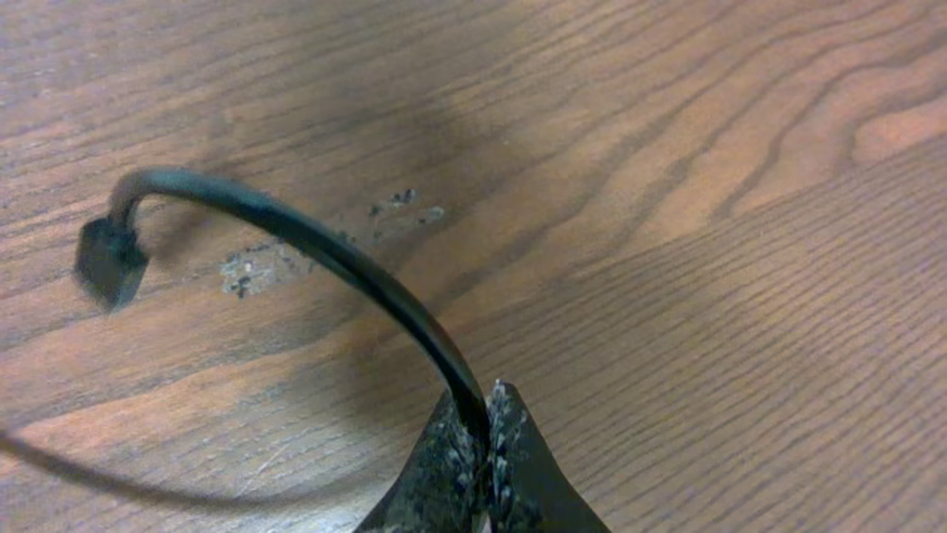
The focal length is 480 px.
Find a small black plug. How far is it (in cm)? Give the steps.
Location: (110, 258)
Endpoints: (92, 295), (123, 230)
Apparent size = √((123 − 92)² + (295 − 230)²) = 72 px
Actual size ≈ 2.4 cm
Depth = focal length × actual size / apparent size = 480 × 2.4 / 72 = 16.0 cm
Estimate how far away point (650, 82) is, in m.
0.210
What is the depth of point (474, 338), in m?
0.173
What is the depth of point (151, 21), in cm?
18.5
